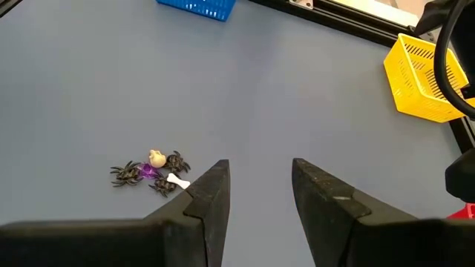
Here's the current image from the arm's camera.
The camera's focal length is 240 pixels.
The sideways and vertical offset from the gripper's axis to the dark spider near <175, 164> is 8 cm to the left and 7 cm down.
